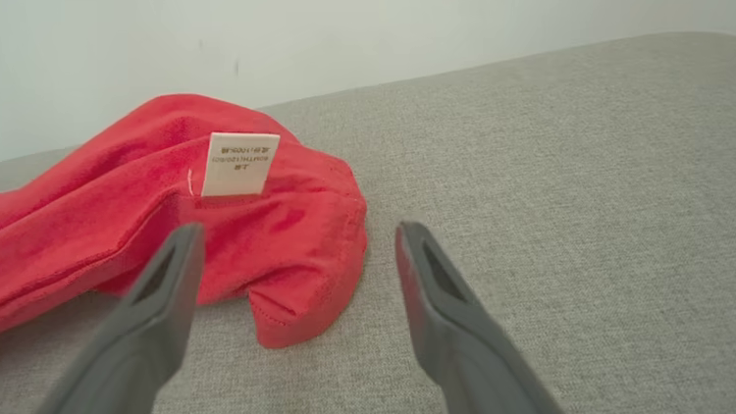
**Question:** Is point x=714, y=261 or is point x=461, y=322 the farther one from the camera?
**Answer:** Point x=714, y=261.

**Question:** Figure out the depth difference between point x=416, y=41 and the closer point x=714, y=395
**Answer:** 41.0 cm.

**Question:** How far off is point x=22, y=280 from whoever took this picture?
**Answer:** 18.0 cm.

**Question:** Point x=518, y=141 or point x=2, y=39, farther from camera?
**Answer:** Point x=2, y=39.

